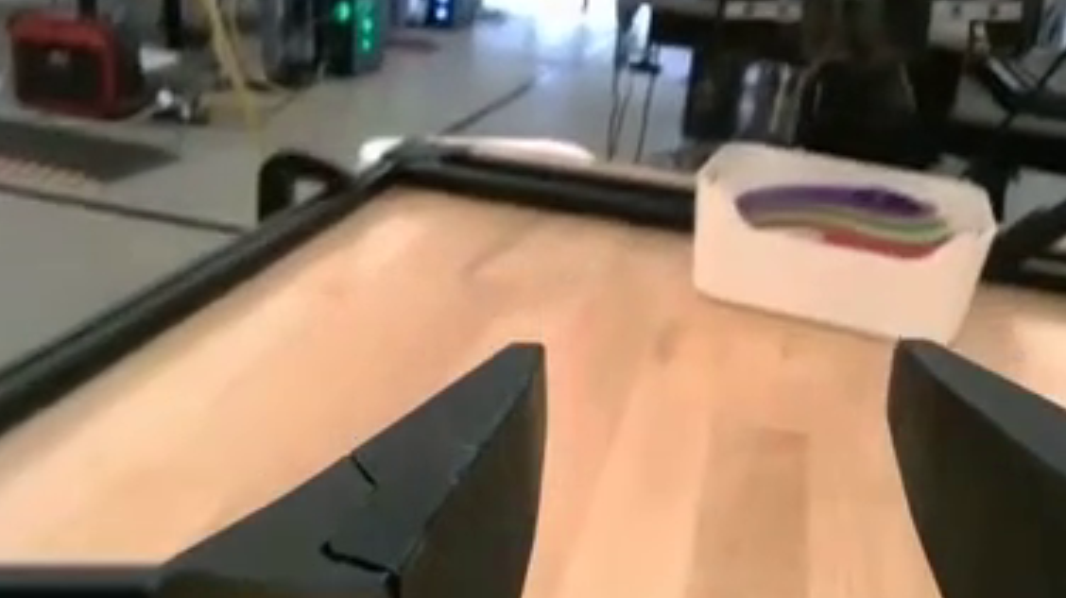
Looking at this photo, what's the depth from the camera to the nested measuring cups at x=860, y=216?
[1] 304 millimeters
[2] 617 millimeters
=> 2
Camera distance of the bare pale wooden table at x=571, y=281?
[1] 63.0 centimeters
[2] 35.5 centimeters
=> 1
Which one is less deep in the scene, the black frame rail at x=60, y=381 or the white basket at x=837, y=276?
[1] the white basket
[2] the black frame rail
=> 2
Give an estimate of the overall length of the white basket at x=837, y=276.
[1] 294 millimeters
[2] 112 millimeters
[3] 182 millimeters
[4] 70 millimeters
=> 3
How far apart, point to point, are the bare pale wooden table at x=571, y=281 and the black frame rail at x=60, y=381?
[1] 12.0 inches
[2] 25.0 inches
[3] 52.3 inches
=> 1
